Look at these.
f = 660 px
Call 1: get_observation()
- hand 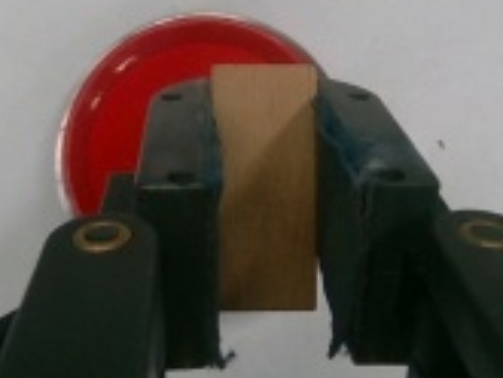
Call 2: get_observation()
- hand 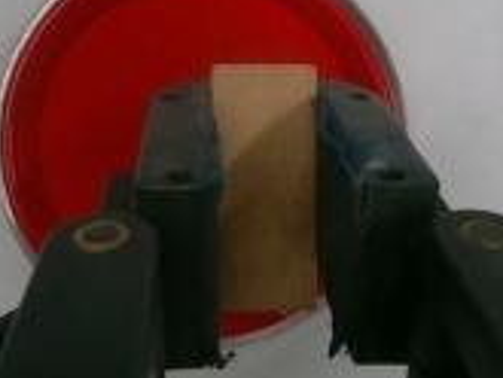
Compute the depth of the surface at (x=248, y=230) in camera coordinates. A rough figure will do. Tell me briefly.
I'd estimate 4in.
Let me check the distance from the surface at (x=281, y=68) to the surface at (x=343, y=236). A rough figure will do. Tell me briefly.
Around 1in.
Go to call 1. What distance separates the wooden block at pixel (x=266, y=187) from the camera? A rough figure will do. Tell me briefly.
About 4in.
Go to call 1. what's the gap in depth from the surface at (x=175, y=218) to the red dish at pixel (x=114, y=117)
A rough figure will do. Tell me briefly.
4in, approximately.
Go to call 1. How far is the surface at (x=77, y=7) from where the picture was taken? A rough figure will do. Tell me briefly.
I'd say 8in.
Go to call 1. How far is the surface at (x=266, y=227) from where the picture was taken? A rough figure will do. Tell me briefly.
Estimated at 4in.
